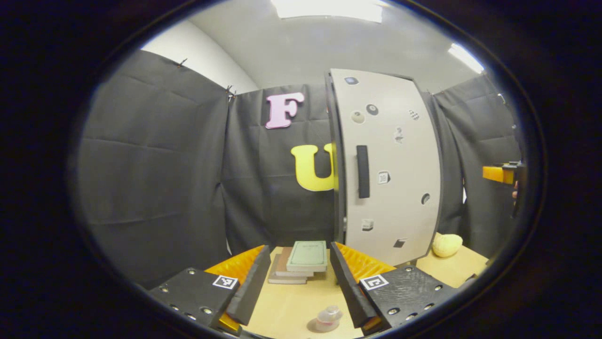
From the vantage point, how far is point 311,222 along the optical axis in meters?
0.88

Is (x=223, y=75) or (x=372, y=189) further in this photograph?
(x=223, y=75)

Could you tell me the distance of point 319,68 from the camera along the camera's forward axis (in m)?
1.96

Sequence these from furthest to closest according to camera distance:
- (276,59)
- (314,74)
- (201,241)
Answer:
1. (314,74)
2. (276,59)
3. (201,241)

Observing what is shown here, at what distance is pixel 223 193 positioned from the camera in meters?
0.94

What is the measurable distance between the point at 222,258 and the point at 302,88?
1559 millimetres

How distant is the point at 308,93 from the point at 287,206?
94.8 centimetres

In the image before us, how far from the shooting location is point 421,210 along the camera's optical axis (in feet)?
1.13

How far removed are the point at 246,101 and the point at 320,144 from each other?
2.435 ft

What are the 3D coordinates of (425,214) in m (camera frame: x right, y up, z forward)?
(0.400, -0.158, 0.339)

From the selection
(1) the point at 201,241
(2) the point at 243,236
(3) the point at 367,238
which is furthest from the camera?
(2) the point at 243,236

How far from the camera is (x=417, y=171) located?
1.163 feet

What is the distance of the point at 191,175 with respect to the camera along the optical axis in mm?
708

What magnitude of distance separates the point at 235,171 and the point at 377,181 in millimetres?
873

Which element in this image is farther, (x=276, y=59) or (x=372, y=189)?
(x=276, y=59)

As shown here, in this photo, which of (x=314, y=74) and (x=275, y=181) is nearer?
(x=275, y=181)

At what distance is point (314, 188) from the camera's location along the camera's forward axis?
885 mm

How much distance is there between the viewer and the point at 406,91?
0.37 metres

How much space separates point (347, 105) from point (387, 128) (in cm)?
14.2

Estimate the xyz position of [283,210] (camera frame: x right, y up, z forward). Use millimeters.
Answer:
(-108, -275, 911)

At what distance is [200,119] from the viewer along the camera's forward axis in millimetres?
790

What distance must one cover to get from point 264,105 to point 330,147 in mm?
630

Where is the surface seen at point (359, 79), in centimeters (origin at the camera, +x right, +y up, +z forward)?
(19.5, 34.8, 38.7)
